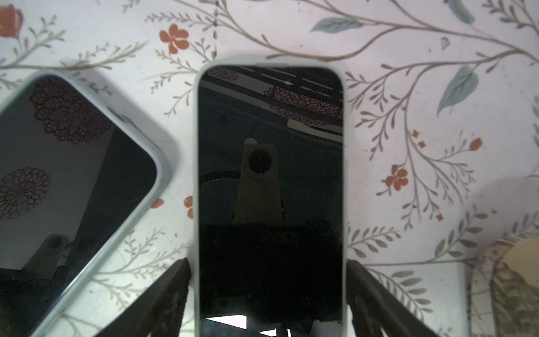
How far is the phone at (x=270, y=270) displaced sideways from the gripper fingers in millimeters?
1 mm right
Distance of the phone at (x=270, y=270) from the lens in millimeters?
~97 mm
